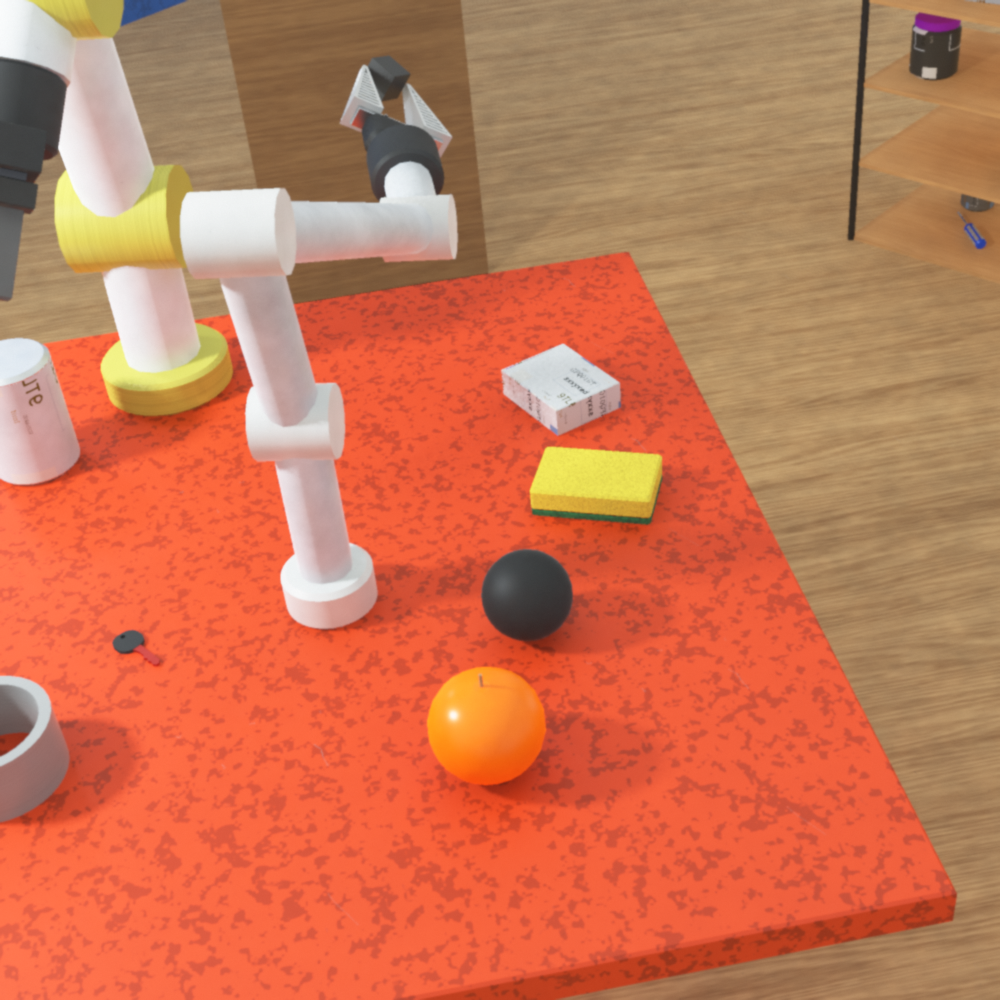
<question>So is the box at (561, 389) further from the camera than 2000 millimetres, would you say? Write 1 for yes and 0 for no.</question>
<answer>0</answer>
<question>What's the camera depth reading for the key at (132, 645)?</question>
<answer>1115 millimetres</answer>
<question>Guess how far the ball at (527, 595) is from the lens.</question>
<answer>1043 millimetres</answer>
